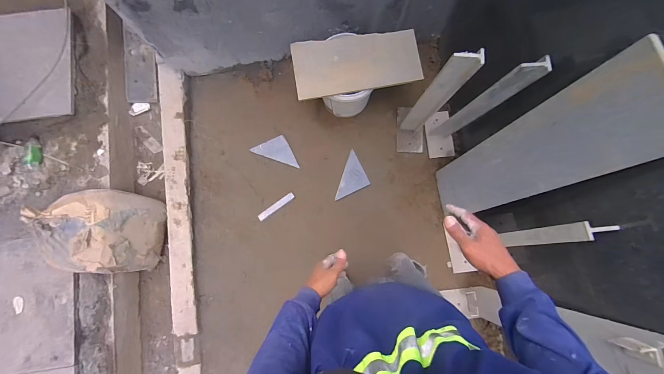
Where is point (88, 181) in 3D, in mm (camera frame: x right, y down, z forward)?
(-1261, -26, 1461)

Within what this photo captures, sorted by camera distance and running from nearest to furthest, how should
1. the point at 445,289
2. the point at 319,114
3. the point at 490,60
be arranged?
the point at 490,60 → the point at 445,289 → the point at 319,114

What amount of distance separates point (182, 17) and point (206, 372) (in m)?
1.59

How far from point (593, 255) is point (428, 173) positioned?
76.0 centimetres

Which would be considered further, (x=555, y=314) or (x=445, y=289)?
(x=445, y=289)

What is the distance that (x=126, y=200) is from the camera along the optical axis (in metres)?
1.45

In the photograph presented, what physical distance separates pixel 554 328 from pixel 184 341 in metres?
1.48

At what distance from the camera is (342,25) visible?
1352 millimetres

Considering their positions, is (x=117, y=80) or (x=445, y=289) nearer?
(x=445, y=289)

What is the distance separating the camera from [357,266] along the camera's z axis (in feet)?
4.70

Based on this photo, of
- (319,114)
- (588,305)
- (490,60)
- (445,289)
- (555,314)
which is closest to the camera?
(555,314)

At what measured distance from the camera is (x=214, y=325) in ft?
4.55

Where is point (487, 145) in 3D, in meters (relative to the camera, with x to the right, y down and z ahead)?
(0.607, -0.162, 1.104)

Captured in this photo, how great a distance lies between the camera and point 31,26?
4.719ft

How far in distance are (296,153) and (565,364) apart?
1288mm

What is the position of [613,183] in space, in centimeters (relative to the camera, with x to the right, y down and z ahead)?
(74.1, -0.9, 74.4)

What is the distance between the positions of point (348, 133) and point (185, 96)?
2.924 ft

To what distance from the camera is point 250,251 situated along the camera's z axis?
1448mm

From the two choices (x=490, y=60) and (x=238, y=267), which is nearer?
(x=490, y=60)

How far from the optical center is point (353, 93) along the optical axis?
4.177 feet

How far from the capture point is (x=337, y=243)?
1.45m

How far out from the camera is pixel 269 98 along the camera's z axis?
153.3 centimetres

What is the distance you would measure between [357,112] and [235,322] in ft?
4.03
